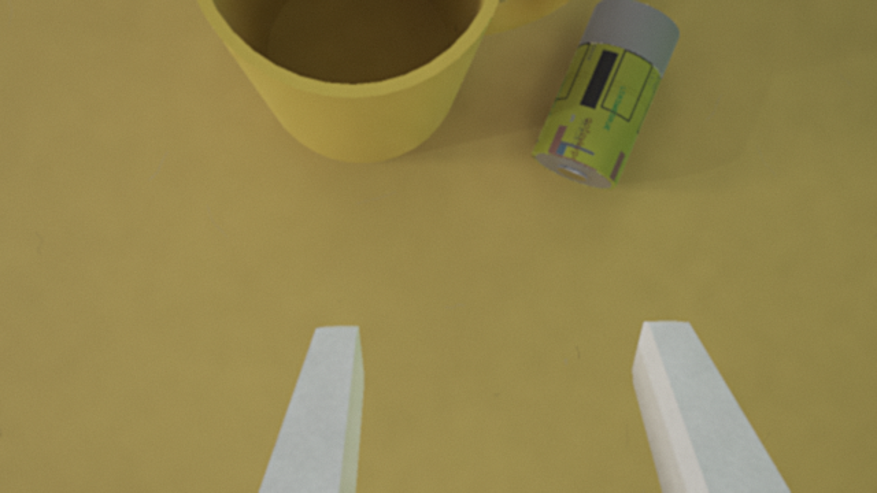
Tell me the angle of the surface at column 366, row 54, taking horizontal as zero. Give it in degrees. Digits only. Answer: 0
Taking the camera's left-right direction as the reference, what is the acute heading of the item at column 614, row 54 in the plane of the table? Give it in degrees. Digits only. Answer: 66
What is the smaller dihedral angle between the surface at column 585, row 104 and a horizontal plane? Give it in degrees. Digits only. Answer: 29
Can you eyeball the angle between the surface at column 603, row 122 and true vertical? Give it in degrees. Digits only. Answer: 90
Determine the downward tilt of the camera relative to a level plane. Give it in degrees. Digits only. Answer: 85
